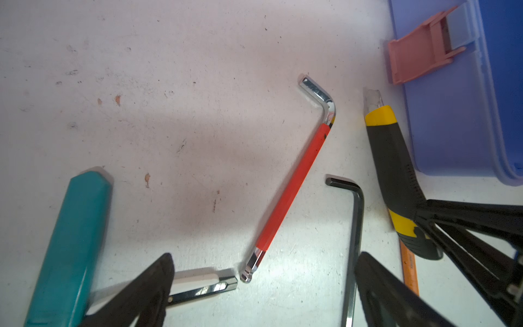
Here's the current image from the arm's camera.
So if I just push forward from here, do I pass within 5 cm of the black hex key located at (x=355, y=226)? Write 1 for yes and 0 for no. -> 0
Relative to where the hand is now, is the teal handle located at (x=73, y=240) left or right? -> left
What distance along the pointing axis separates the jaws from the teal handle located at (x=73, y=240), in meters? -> 0.027 m
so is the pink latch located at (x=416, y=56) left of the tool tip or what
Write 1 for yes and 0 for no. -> 0
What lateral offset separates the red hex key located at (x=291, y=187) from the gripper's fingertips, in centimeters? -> right 2.8 cm
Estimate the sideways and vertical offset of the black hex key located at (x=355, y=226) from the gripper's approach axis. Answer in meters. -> right 0.098 m; down 0.056 m
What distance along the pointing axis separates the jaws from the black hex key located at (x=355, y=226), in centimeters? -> 8.0 cm
